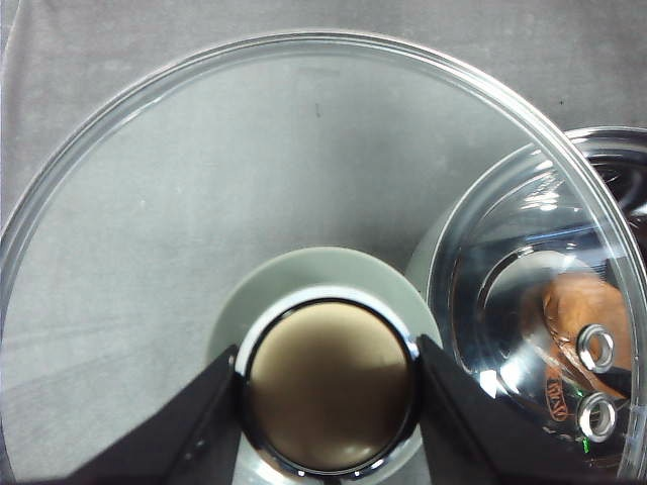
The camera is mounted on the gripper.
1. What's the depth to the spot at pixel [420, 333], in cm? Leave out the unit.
12.8
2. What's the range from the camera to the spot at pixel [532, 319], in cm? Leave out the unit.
35.2
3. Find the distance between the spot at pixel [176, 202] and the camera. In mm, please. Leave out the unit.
445
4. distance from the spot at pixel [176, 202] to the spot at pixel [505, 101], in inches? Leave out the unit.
13.7
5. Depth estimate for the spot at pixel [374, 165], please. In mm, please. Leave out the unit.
445
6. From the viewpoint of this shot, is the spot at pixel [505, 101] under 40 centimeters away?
Yes.
